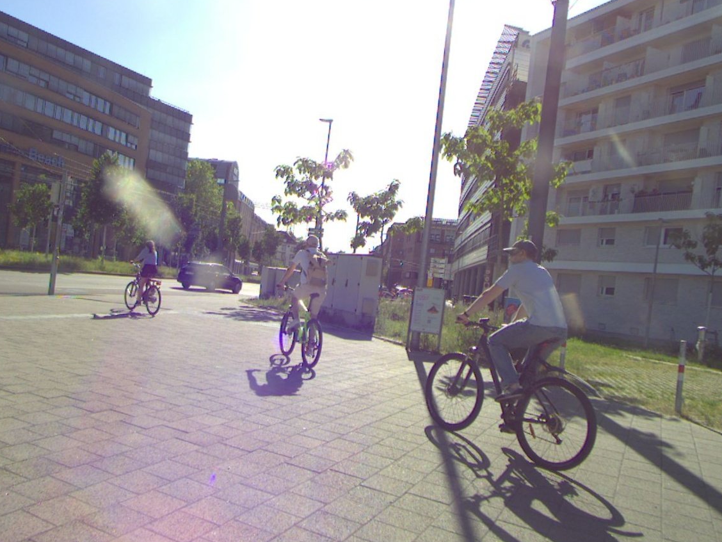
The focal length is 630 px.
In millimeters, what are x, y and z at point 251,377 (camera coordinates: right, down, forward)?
(-1366, 1267, 7667)

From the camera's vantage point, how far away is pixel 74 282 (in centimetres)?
2505

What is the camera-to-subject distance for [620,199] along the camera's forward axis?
42573 mm

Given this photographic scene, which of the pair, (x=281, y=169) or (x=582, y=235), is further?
(x=582, y=235)

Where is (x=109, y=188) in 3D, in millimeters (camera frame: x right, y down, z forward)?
(-14099, -4489, 34004)

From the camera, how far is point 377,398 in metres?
7.42

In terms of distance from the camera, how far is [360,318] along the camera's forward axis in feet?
54.4

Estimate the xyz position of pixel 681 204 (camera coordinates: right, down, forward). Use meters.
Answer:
(17.85, -3.57, 38.27)

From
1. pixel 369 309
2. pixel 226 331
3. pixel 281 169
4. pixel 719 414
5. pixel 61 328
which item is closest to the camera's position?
pixel 719 414

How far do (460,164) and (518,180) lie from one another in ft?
4.53

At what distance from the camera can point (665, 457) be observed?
633 centimetres

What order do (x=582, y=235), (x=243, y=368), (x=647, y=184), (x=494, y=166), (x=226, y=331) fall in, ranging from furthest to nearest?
(x=582, y=235) → (x=647, y=184) → (x=494, y=166) → (x=226, y=331) → (x=243, y=368)

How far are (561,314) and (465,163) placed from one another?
1092 cm

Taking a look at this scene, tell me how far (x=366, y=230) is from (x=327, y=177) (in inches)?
326

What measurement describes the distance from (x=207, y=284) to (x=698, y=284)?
2739 centimetres

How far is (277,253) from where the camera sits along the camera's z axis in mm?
68829

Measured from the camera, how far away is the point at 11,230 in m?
71.9

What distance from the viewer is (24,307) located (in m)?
12.8

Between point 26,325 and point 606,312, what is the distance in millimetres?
39673

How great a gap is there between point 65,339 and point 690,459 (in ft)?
26.1

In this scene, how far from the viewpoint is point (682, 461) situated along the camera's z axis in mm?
6247

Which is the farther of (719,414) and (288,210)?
(288,210)
